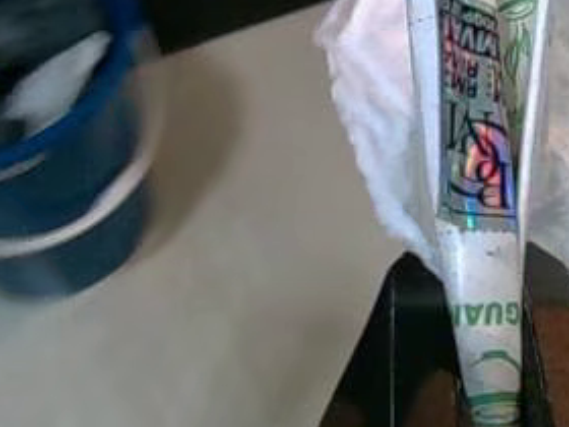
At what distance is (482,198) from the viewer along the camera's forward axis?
0.077m

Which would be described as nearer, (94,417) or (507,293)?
(507,293)

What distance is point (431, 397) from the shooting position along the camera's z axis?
0.235 ft

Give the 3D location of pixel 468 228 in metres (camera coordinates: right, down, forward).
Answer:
(0.017, 0.001, 0.077)

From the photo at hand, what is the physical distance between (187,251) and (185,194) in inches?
3.01

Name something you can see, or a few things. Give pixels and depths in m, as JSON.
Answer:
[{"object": "crumpled white wrapper", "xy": [509, 112], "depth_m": 0.088}]

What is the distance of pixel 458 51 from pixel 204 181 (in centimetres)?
93.7

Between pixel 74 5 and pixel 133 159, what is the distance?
159mm

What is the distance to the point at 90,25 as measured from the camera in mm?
811

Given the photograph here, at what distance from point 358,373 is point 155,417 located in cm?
83.6

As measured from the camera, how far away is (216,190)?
39.55 inches

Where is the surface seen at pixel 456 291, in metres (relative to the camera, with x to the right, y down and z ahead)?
(0.016, 0.007, 0.077)

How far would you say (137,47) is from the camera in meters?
0.792

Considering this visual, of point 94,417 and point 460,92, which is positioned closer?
point 460,92

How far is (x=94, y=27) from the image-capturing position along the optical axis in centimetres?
81.1

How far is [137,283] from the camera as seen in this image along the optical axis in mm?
952

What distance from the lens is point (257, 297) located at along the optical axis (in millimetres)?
933
